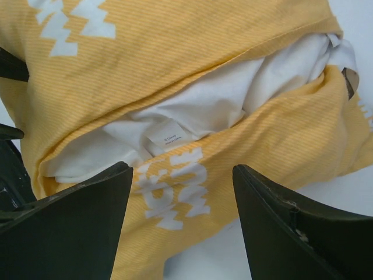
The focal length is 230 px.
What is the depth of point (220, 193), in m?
0.190
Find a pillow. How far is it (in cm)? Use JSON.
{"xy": [198, 108], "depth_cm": 15.8}
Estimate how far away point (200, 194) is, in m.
0.187
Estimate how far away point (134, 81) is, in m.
0.151
